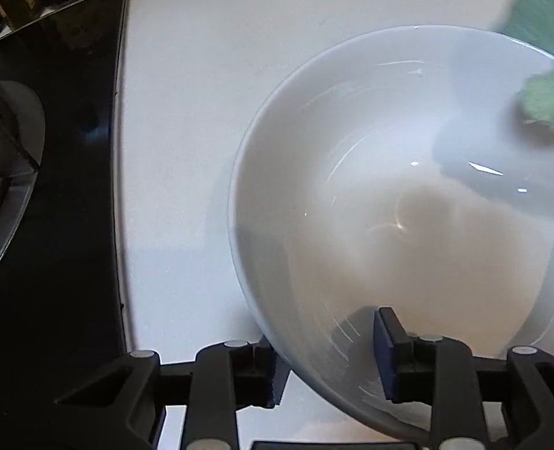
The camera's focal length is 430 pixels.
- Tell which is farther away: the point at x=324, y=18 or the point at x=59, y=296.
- The point at x=324, y=18.
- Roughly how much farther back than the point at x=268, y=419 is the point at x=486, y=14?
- 9.4 centimeters.
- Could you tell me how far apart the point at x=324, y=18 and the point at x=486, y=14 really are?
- 12.0 centimeters.
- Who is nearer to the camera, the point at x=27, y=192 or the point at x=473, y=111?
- The point at x=473, y=111.
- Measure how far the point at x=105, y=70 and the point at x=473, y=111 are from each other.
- 23.7 centimeters.
